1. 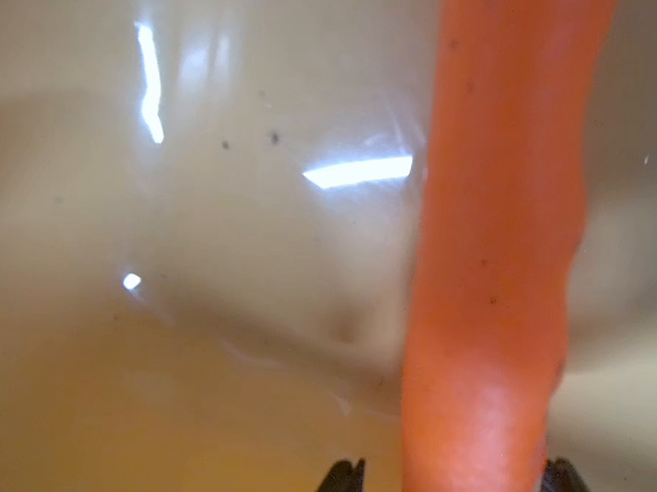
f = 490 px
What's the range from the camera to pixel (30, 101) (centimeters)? 7.4 cm
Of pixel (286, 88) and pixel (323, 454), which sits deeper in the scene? pixel (323, 454)
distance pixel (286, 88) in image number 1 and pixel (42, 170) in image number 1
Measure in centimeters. 3.7 cm
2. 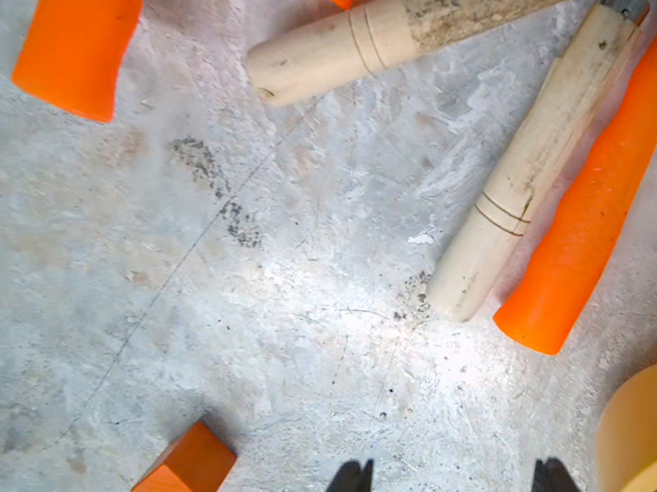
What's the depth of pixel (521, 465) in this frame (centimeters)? 23.9 cm
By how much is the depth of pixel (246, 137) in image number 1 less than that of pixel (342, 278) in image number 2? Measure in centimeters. 15.7 cm
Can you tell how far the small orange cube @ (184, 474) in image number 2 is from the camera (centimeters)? 26.7 cm
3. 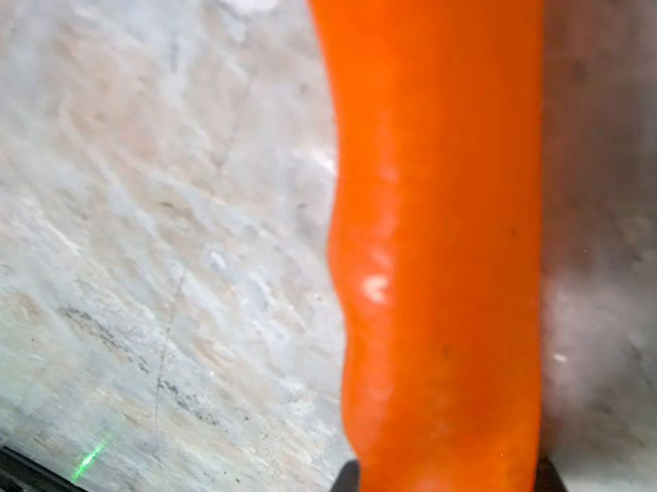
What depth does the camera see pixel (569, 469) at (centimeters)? 8.7 cm
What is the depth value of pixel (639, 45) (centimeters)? 3.8 cm
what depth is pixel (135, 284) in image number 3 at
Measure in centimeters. 13.4 cm
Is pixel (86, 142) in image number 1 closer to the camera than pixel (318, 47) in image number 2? yes
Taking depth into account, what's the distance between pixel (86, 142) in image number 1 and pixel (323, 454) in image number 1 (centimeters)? 7.3 cm
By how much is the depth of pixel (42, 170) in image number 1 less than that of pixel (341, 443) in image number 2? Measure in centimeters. 18.7 cm
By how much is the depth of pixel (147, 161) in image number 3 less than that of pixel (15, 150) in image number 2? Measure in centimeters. 17.3 cm
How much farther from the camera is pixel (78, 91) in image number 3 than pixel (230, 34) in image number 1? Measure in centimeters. 2.4 cm
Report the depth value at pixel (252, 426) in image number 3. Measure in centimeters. 16.0 cm
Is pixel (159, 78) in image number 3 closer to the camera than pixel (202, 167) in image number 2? yes
